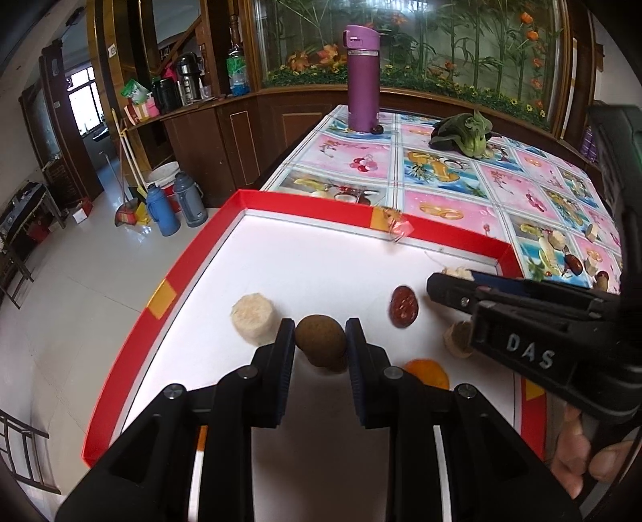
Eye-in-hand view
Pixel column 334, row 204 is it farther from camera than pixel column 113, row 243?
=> No.
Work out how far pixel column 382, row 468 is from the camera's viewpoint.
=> 94 mm.
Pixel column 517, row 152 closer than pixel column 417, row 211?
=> No.
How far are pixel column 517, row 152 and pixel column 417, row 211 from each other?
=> 423 mm.
